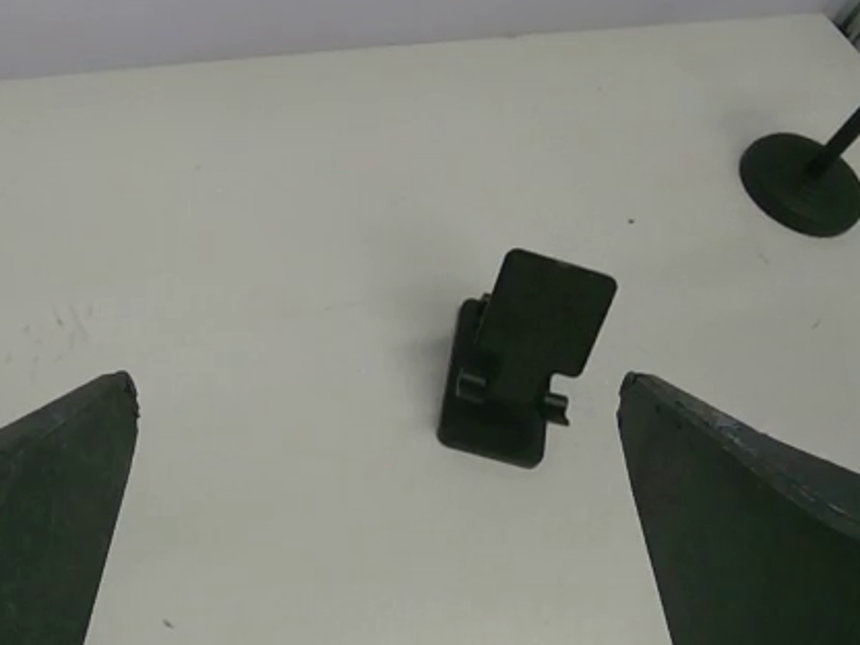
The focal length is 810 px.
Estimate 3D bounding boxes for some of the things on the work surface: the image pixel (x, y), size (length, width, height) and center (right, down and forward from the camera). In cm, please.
black phone holder stand: [542, 317]; [10.5, 7.4, 11.6]; [5.7, 1.5, 50.6] cm

